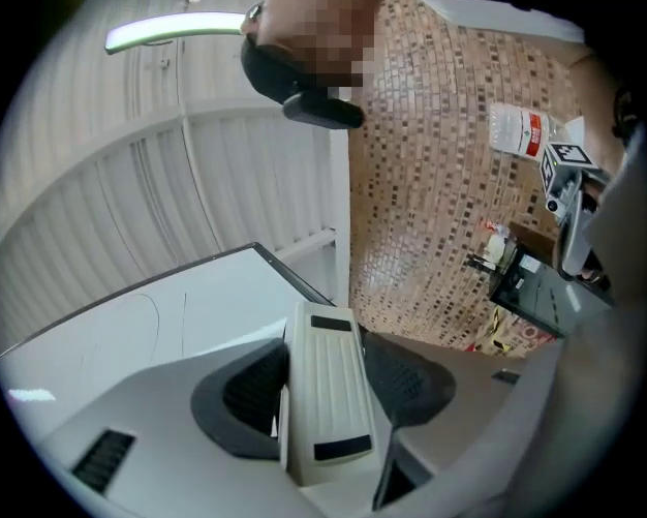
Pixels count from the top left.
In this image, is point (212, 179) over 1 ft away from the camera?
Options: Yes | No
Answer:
Yes
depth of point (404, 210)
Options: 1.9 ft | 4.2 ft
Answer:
4.2 ft
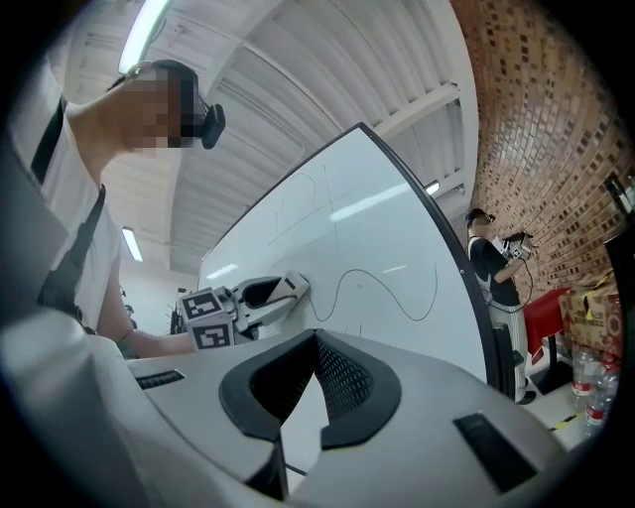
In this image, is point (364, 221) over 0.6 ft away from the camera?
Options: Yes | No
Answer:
Yes
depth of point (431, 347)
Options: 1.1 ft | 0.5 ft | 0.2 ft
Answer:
0.5 ft
